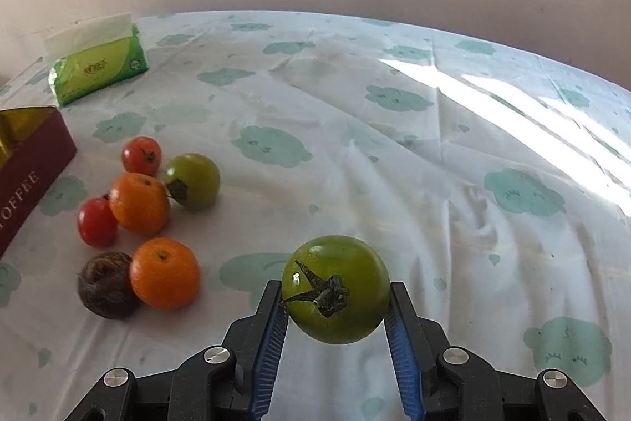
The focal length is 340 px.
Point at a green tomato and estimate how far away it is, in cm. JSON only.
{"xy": [337, 285], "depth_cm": 10.1}
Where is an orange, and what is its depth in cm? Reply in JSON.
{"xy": [164, 270], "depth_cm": 14.9}
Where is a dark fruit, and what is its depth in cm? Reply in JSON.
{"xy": [106, 293], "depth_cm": 14.5}
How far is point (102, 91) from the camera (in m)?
0.338
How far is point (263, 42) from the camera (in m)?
0.418
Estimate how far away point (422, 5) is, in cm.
63.8
